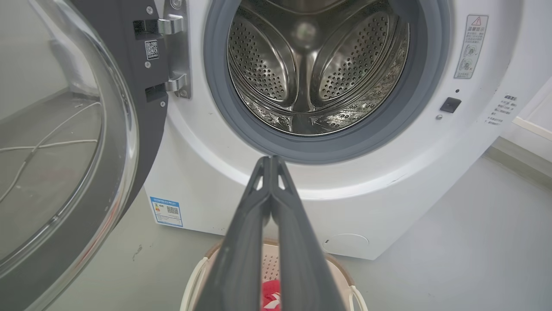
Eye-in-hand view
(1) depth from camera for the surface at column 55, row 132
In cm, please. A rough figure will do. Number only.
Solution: 19
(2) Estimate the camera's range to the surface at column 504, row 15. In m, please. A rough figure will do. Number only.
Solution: 0.24
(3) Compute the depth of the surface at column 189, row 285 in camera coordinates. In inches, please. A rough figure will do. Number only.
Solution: 13
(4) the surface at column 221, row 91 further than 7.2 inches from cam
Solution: Yes
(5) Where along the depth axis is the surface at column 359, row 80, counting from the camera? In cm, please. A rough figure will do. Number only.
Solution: 70
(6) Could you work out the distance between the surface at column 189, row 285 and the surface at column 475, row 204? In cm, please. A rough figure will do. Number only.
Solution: 117
